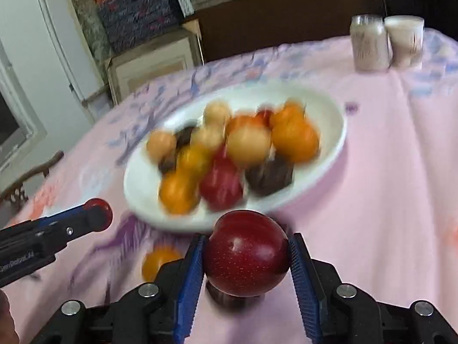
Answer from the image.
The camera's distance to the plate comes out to 12 inches.
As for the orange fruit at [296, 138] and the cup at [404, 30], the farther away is the cup.
